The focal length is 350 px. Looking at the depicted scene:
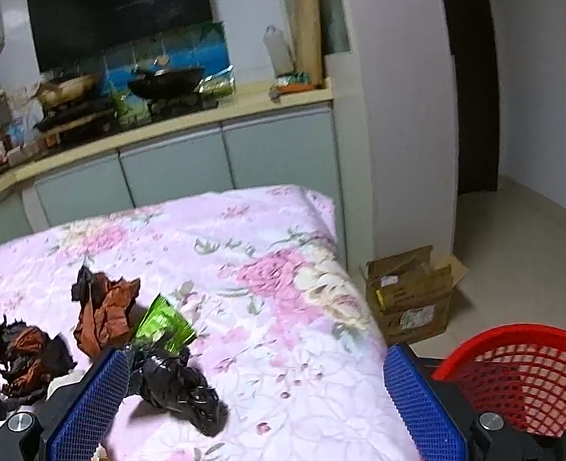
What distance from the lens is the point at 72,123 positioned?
42.77 inches

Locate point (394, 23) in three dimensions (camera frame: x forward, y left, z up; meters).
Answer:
(0.816, -0.315, 0.572)

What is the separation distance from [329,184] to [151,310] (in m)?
1.05

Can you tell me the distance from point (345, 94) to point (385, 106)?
15.1cm

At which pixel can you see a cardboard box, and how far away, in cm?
(414, 293), 100.5 cm

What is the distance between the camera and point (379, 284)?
1.08 m

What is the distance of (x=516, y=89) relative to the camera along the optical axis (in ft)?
5.62

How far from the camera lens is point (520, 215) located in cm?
175.1

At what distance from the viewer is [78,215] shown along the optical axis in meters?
1.13

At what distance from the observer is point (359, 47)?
0.84m

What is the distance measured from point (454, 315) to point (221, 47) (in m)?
1.51

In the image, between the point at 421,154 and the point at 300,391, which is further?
the point at 421,154

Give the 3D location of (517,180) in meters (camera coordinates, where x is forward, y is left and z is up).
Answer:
(1.964, -1.570, 0.359)

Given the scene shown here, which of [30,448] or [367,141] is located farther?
[367,141]

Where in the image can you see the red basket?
(546,396)

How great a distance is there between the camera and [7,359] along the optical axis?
0.21 m

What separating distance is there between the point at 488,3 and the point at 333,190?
1.74 m

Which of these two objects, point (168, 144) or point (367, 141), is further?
point (168, 144)

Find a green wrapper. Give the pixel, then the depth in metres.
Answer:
[166,324], 0.270 metres

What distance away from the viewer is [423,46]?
85.2 centimetres

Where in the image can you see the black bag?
[174, 385]
